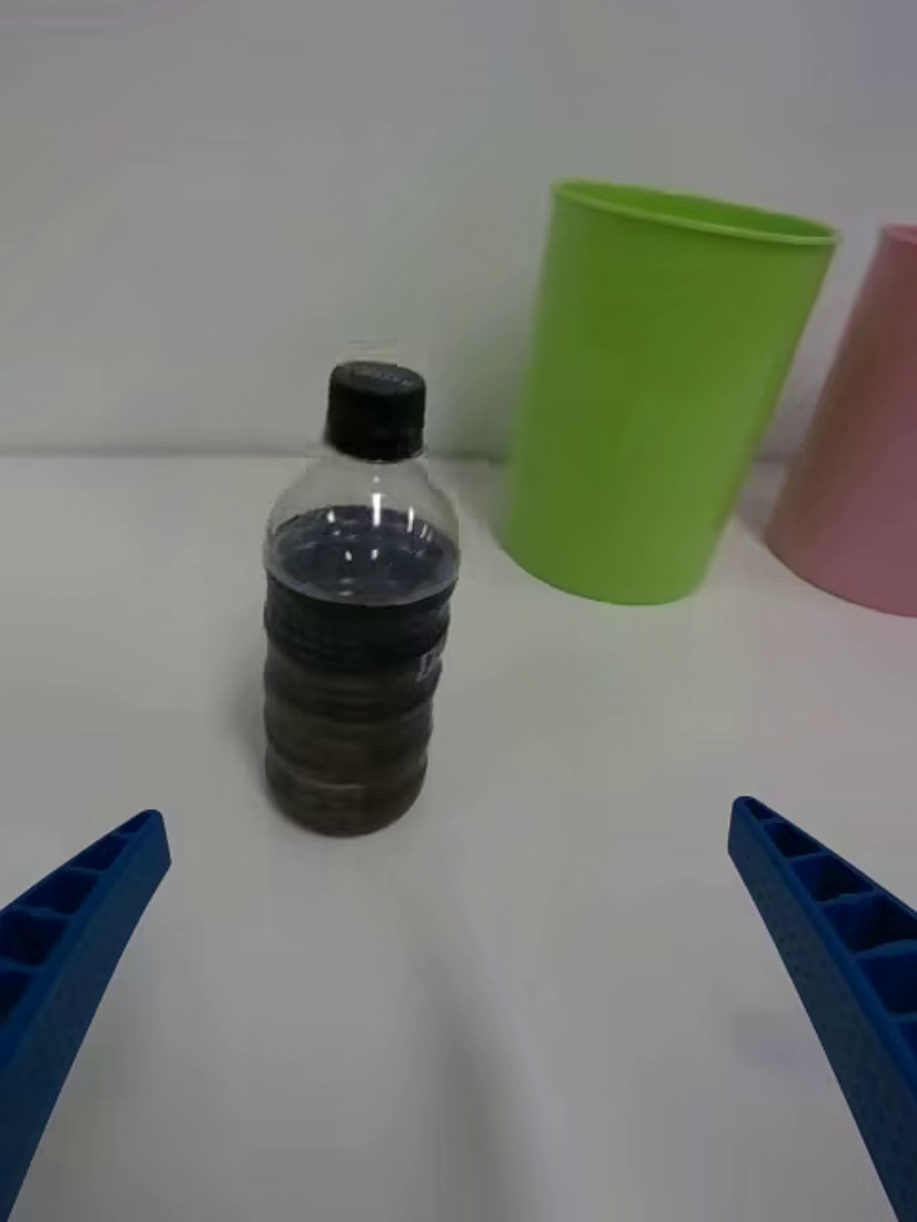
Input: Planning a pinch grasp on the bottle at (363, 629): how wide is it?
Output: The real-world width of the bottle at (363, 629) is close to 6.4 cm.
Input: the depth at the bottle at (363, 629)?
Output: From the viewpoint of this photo, the bottle at (363, 629) is 24.4 cm away.
